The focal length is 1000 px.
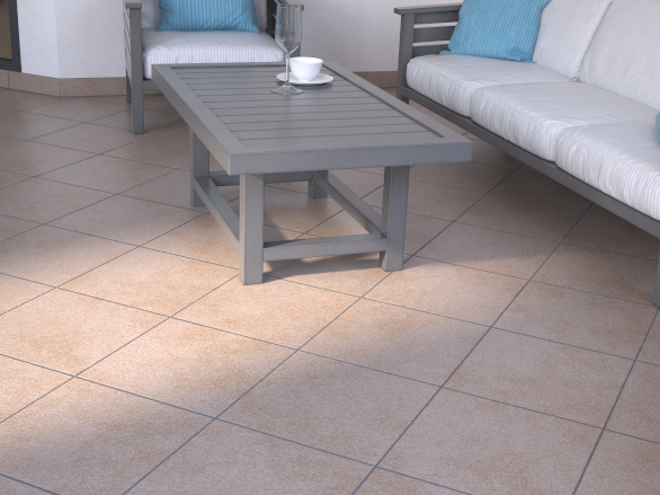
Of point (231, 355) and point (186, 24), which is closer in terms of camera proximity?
point (231, 355)

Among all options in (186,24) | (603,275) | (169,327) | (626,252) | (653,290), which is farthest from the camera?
(186,24)

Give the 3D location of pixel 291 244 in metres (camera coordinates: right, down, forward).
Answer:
(-0.12, -0.01, 3.03)

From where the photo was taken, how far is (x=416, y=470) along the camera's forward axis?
6.93ft

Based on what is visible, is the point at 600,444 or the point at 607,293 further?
the point at 607,293

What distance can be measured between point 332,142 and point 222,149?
32cm

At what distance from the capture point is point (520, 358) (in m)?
2.62

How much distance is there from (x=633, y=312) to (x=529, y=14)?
77.2 inches

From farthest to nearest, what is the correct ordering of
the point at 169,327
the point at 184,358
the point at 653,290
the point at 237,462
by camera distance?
the point at 653,290 > the point at 169,327 > the point at 184,358 > the point at 237,462

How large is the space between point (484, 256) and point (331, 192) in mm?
631

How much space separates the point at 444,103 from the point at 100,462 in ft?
8.49

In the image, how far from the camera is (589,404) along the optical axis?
2.40 m

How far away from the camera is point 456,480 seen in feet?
6.83

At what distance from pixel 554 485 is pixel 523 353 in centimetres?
61

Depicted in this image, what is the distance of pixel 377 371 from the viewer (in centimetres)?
252

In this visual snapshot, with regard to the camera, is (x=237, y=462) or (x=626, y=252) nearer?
(x=237, y=462)

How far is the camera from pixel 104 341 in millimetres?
2630

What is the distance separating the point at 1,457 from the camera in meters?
2.11

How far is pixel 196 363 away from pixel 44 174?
1.75m

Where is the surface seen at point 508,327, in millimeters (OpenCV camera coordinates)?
(502, 225, 2798)

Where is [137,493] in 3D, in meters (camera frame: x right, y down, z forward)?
(-0.38, 0.49, 2.01)

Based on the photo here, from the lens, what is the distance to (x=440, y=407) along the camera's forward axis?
2365 mm

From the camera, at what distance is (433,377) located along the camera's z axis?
8.22 ft
